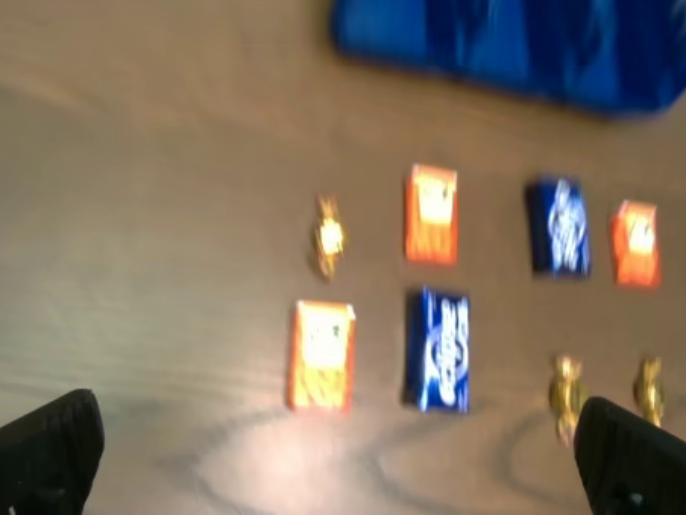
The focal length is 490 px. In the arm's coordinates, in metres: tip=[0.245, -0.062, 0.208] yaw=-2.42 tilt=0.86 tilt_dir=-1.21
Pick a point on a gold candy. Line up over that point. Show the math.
Gold candy: at (566, 395)
Spot straight below the gripper: (207, 407)
Gap right in the image: about 0.265 m
Gap up in the image: about 0.017 m
Image right, in the arm's axes = (cos(yaw), sin(yaw)) = (cos(-2.42), sin(-2.42)) = (-0.751, -0.661)
Image up, in the arm's axes = (-sin(yaw), cos(yaw)) = (0.661, -0.751)
Move = gap right * image right + gap up * image up = 0.265 * (-0.751, -0.661) + 0.017 * (0.661, -0.751) = (-0.188, -0.188) m
New position = tip + move = (0.245, -0.062) + (-0.188, -0.188) = (0.057, -0.250) m
Length of the move = sqrt((-0.188)^2 + (-0.188)^2) = 0.266 m
Lined up before moving (within 0.02 m)? 0.266 >= 0.02, so no
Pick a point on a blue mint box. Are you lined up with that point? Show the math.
Blue mint box: at (556, 201)
Spot straight below the gripper: (207, 407)
Gap right in the image: about 0.254 m
Gap up in the image: about 0.166 m
Image right, in the arm's axes = (cos(yaw), sin(yaw)) = (cos(-2.42), sin(-2.42)) = (-0.751, -0.661)
Image up, in the arm's axes = (-sin(yaw), cos(yaw)) = (0.661, -0.751)
Move = gap right * image right + gap up * image up = 0.254 * (-0.751, -0.661) + 0.166 * (0.661, -0.751) = (-0.081, -0.293) m
New position = tip + move = (0.245, -0.062) + (-0.081, -0.293) = (0.164, -0.355) m
Length of the move = sqrt((-0.081)^2 + (-0.293)^2) = 0.304 m
Lined up (within 0.02 m)? 0.304 >= 0.02, so no
